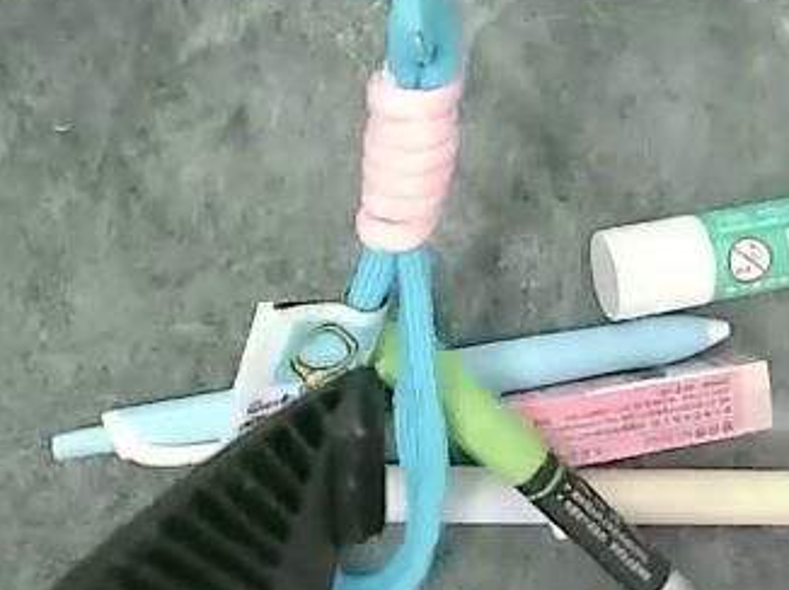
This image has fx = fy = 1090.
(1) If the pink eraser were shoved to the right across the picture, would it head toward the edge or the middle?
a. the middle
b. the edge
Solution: b
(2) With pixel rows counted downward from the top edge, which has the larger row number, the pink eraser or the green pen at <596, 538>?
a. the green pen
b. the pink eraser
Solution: a
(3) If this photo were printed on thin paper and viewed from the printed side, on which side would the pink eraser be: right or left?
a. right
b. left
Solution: a
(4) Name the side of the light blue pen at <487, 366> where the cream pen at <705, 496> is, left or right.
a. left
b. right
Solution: b
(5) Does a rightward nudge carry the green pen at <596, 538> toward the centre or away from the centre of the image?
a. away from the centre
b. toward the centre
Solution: a
